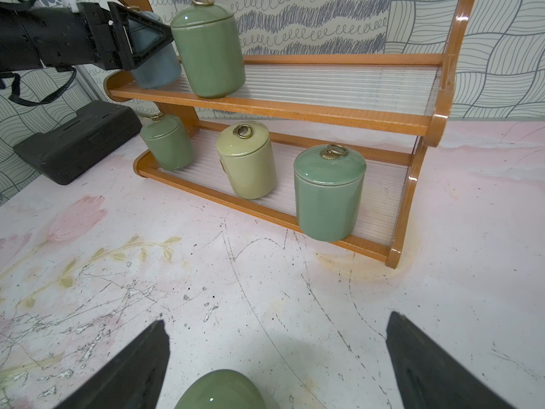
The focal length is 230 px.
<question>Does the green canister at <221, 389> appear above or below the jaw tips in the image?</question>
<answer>below</answer>
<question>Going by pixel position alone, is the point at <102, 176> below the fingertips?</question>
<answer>no</answer>
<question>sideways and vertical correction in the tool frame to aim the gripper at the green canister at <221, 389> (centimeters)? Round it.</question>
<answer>4 left and 10 down</answer>
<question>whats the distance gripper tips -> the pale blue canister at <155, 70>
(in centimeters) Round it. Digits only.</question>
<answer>39</answer>
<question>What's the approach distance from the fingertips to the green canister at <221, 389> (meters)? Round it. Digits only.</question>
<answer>0.03</answer>
